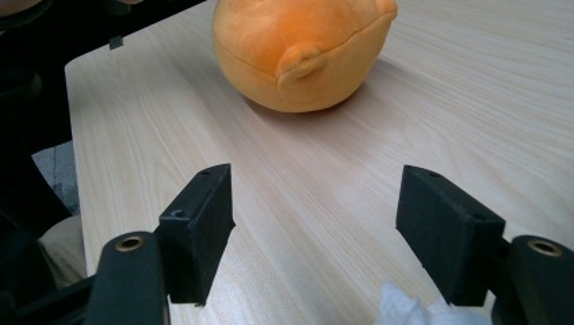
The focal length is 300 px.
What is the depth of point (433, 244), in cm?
8.0
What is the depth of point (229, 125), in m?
0.27
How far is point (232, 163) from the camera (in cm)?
23.8
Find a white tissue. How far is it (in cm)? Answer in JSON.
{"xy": [404, 312], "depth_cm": 14.1}
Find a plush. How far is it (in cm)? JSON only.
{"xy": [298, 48], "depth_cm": 18.7}
